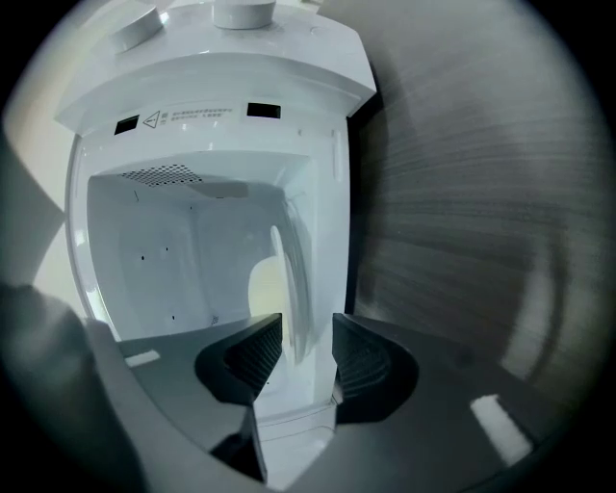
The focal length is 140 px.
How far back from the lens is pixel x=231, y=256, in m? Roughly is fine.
0.29 m

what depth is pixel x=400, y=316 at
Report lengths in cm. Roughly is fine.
9 cm

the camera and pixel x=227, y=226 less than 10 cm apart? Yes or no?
No

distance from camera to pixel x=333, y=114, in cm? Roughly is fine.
9 cm

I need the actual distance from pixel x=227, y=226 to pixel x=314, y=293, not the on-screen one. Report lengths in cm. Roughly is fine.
24 cm

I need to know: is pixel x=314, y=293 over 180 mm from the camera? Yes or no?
No

